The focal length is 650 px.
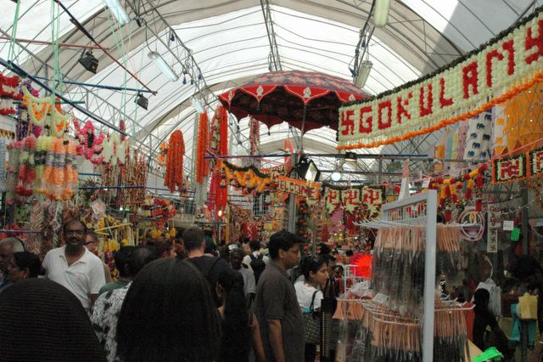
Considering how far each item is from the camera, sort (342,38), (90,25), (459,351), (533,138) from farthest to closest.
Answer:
(342,38) > (90,25) > (533,138) > (459,351)

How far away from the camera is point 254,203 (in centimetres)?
2920

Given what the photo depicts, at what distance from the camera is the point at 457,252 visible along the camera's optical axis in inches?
144

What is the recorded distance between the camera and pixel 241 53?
22281 mm

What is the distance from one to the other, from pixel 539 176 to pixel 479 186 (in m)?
0.67

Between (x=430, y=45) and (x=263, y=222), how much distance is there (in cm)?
1414

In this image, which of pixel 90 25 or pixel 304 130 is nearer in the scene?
pixel 304 130

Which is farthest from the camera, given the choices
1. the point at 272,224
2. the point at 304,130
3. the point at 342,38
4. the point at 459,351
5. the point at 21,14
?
the point at 272,224

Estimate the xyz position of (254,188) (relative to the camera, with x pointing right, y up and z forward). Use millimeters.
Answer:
(-279, -122, 10875)

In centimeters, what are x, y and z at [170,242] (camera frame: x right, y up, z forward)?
(-139, -85, 890)

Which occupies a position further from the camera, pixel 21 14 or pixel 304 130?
pixel 21 14

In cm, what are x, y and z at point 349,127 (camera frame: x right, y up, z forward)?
(75, 52, 619)

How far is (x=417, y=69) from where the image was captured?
52.9ft

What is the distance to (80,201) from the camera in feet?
35.9

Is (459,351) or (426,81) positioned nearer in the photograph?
(459,351)

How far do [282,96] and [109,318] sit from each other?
7.39 metres

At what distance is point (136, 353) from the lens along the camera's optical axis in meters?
2.05

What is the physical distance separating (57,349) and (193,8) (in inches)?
637

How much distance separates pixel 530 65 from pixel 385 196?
7.44 metres

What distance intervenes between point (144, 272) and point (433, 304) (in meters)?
1.82

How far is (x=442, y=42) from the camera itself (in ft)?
45.9

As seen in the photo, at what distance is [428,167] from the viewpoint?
1513cm

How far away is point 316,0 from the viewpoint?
54.4ft
